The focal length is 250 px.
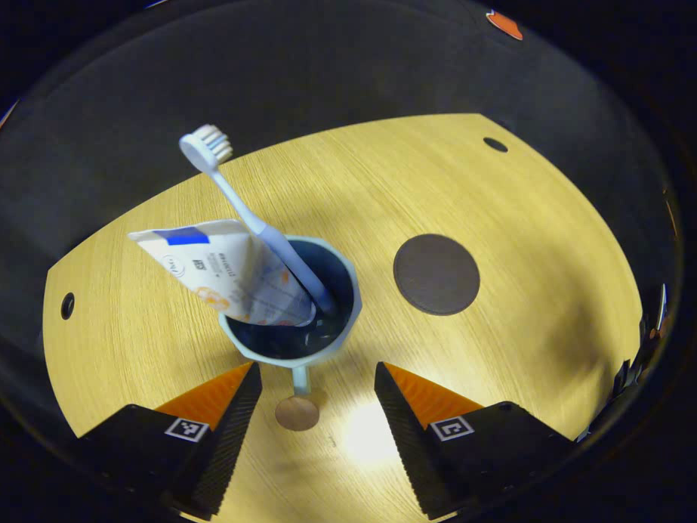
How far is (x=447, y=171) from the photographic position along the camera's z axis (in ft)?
1.210

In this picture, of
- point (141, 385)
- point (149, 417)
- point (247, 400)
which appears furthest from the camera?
point (141, 385)

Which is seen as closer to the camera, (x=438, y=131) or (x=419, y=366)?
(x=419, y=366)

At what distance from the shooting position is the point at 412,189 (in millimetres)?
348

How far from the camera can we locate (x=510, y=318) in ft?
0.867

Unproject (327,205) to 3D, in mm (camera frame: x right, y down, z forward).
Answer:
(-28, -89, 333)

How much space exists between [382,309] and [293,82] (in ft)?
1.265

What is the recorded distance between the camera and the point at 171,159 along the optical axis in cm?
28.9

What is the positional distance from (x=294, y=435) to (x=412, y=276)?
0.258 metres

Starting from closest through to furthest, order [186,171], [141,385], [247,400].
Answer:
[247,400] < [141,385] < [186,171]

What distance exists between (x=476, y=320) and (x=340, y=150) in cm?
36.4

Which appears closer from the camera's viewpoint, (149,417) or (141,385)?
(149,417)

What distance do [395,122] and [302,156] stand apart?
0.218m

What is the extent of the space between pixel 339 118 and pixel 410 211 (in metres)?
0.243

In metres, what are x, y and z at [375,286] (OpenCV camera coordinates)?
(0.033, 0.033, 0.284)

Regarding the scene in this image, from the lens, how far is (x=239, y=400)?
0.077 metres

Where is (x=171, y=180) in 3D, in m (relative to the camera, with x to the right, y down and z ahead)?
(-0.315, -0.173, 0.328)

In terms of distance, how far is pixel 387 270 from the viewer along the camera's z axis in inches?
11.53

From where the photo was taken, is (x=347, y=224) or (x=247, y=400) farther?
(x=347, y=224)

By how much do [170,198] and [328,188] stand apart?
0.928 ft

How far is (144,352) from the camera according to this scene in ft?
0.796

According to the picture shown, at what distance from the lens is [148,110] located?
181mm

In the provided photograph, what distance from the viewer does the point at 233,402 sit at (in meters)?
0.074
